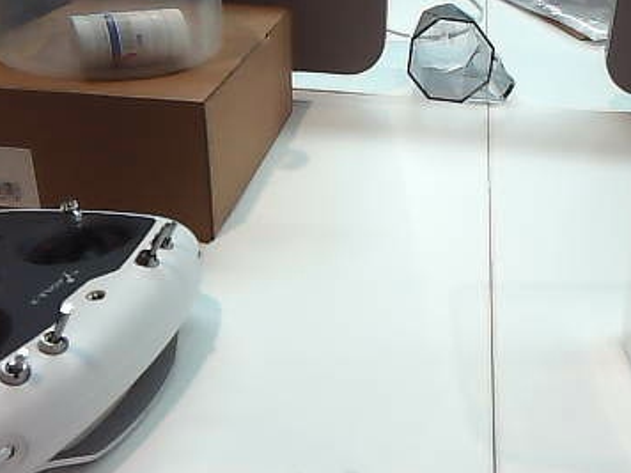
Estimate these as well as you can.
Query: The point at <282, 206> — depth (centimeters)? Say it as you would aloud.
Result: Fifty-three centimetres
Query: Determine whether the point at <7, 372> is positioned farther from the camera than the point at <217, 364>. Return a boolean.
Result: False
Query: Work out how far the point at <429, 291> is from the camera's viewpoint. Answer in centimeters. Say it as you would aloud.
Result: Forty-four centimetres
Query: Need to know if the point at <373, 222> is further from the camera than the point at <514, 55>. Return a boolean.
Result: False
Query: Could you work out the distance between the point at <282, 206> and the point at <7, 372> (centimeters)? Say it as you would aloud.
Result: Twenty-six centimetres
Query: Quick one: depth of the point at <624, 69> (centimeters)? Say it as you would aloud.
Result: Sixty-seven centimetres
